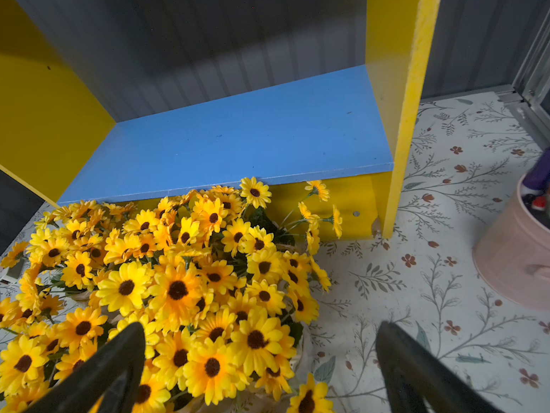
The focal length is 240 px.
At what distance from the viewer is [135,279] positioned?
194 mm

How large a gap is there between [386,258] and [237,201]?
0.218 m

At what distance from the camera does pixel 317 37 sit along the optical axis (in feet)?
1.565

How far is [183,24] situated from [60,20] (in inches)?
11.18

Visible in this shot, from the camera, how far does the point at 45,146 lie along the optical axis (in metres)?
0.358

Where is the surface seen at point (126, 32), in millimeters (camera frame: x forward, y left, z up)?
(494, 324, 353)

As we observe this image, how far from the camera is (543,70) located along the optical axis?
0.439 m

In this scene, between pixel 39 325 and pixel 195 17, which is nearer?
pixel 39 325

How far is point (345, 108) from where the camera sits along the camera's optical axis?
31.7cm

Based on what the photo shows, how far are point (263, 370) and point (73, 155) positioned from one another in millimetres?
456

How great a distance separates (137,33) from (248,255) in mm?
541

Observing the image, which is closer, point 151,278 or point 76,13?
point 151,278

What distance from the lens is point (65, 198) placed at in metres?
0.367

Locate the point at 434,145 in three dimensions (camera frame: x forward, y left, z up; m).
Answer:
(0.429, -0.279, 0.101)

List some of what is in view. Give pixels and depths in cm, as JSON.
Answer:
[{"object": "outermost blooms", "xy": [174, 287], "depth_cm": 17.4}]

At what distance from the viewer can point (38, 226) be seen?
12.89 inches

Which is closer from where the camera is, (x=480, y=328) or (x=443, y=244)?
(x=480, y=328)

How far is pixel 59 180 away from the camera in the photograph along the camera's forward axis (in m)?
0.375
